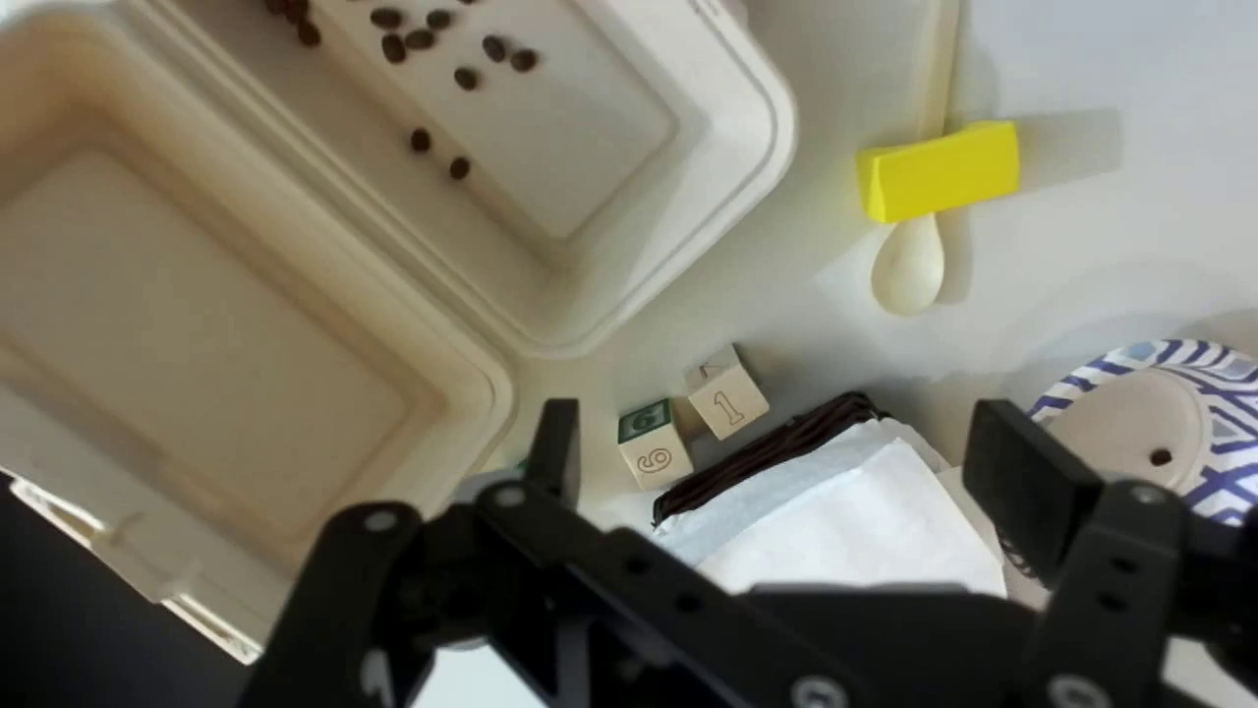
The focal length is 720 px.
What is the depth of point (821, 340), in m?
0.37
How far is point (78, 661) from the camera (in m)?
0.44
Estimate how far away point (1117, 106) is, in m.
0.33
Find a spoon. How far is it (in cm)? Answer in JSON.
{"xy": [910, 270], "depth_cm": 35.0}
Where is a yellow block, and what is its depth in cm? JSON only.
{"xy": [938, 172], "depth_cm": 31.0}
